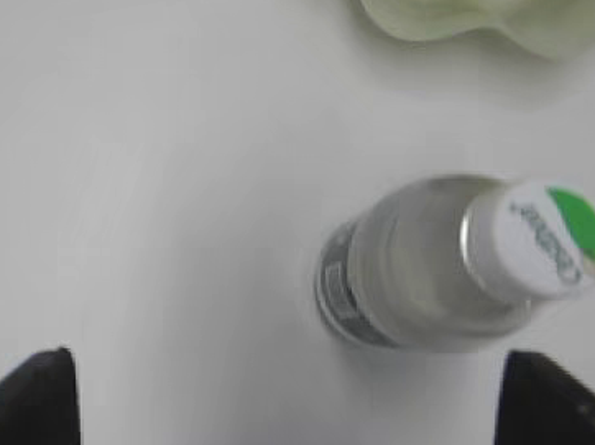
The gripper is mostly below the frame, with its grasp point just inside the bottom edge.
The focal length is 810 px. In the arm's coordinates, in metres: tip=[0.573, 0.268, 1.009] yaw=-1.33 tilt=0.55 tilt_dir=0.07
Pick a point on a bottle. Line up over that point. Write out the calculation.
Bottle: at (456, 258)
Spot straight below the gripper: (220, 368)
Error right in the image ≈ 0.060 m
Error up in the image ≈ 0.035 m
Image right, in the arm's axes = (cos(yaw), sin(yaw)) = (cos(-1.33), sin(-1.33)) = (0.238, -0.971)
Image up, in the arm's axes = (-sin(yaw), cos(yaw)) = (0.971, 0.238)
Move = error right · image right + error up · image up = 0.060 · (0.238, -0.971) + 0.035 · (0.971, 0.238) = (0.048, -0.050) m
Goal = tip + move = (0.573, 0.268) + (0.048, -0.050) = (0.621, 0.218) m
Distance to move = √(0.048² + (-0.050)²) = 0.069 m
Lined up before moving (within 0.02 m)? 0.069 ≥ 0.02, so no
